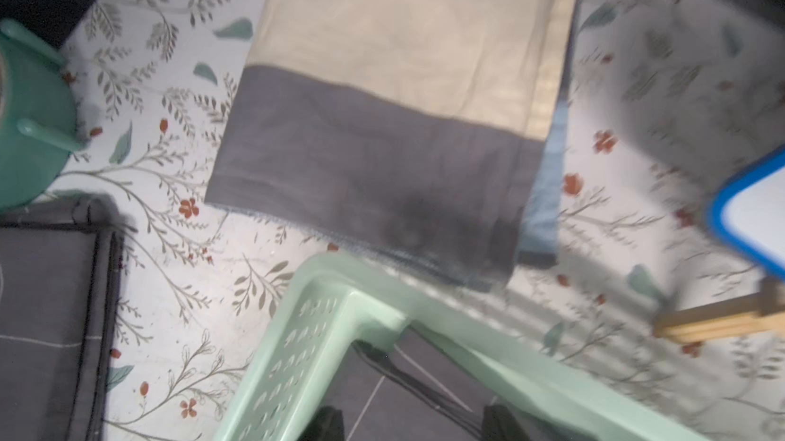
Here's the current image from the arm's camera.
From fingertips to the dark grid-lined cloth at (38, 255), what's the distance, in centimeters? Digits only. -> 26.4
